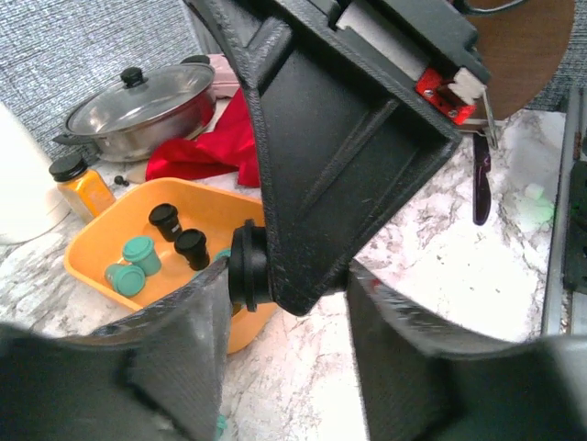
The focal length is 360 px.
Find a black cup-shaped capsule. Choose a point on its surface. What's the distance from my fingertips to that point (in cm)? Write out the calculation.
Where the fingertips would meet: pixel (278, 265), depth ~ 15.0 cm
Black cup-shaped capsule: pixel (190, 243), depth ~ 39.3 cm
Forward = object depth - fingertip depth = 39.3 - 15.0 = 24.3 cm
Right of the fingertips ~ -10.6 cm
Down from the fingertips ~ 0.6 cm
Distance = sqrt(forward**2 + right**2 + down**2) = sqrt(24.3**2 + (-10.6)**2 + 0.6**2) = 26.5 cm
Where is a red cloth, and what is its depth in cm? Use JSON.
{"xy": [223, 151], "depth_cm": 54.6}
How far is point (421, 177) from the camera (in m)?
0.110
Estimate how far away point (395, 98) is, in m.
0.101
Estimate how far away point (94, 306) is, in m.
0.412
